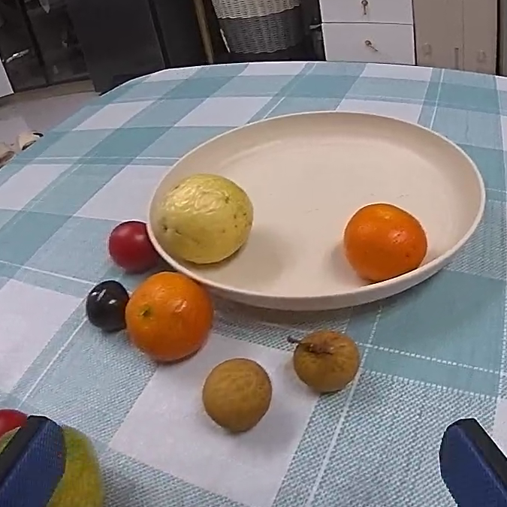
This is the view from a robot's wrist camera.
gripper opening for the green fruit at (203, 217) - 5.0 centimetres.
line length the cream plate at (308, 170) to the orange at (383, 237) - 12.1 centimetres.
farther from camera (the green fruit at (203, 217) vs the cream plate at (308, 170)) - The cream plate.
